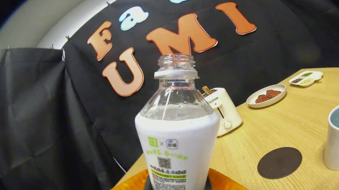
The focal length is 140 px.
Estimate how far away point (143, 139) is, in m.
0.088
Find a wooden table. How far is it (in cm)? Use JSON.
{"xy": [285, 130], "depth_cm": 29.8}
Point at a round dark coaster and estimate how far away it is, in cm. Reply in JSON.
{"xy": [279, 162], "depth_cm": 20.9}
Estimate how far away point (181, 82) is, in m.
0.092
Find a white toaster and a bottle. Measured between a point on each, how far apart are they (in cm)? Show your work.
White toaster: at (227, 110), depth ≈ 46.9 cm
Bottle: at (177, 156), depth ≈ 8.3 cm
Gap across the image ≈ 17.2 cm
Depth gap = 46.9 - 8.3 = 38.6 cm
Straight-line distance = √(gap across the image² + depth gap²) = √(17.2² + 38.6²) = 42.3 cm
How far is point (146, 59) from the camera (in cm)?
75.7
